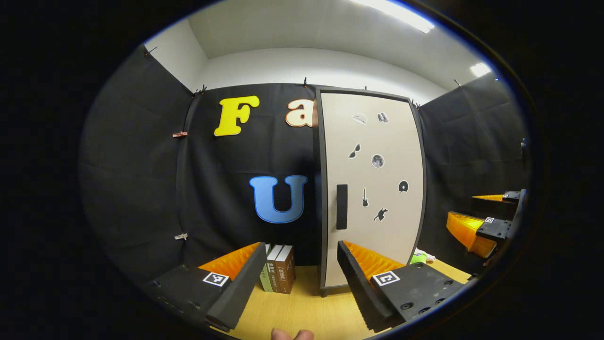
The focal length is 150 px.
the tall beige cabinet near [373, 189] depth ... 41.7 cm.
camera-to-black vertical handle near [341, 206] distance ... 40.1 cm.
point [215, 238] camera depth ... 73.3 cm.
point [197, 158] vs point [296, 279] nearer ... Point [296, 279].
deeper of point [232, 199] and point [241, 252] ... Point [232, 199].
point [197, 160] distance to camera ... 74.8 cm.
